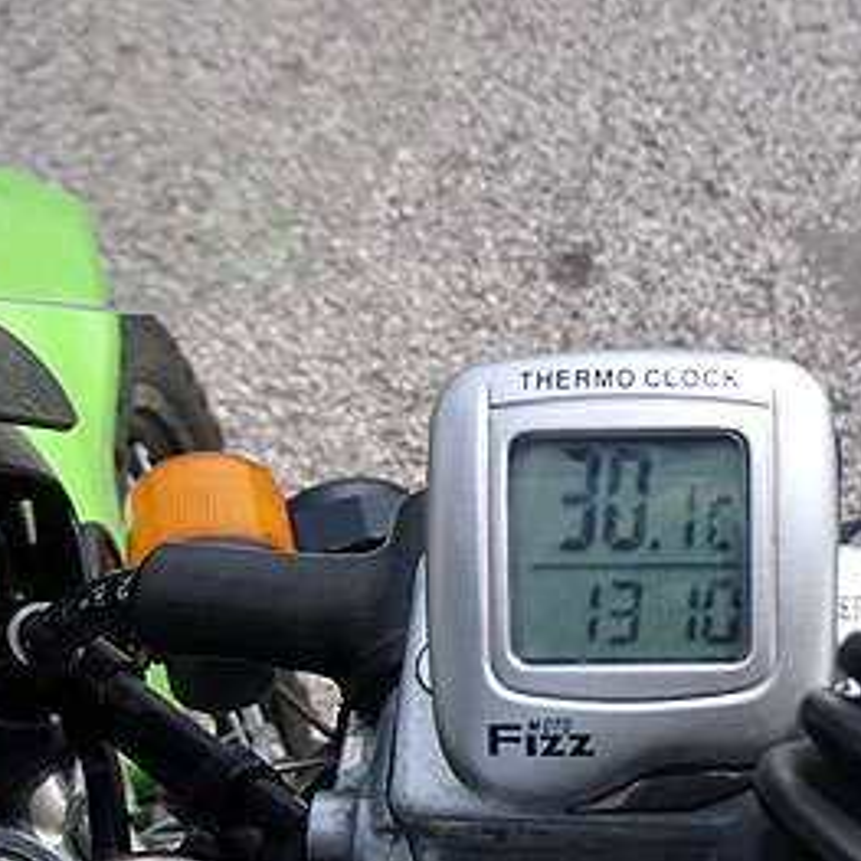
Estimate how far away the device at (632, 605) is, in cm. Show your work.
Endpoints: (597, 351), (597, 801)
Actual size ≈ 5.5 cm
Size in pixels = 801 - 351 = 450 px
Focal length ≈ 1460 px
Depth = focal length · actual size / size in pixels = 1460 · 5.5 / 450 = 17.8 cm
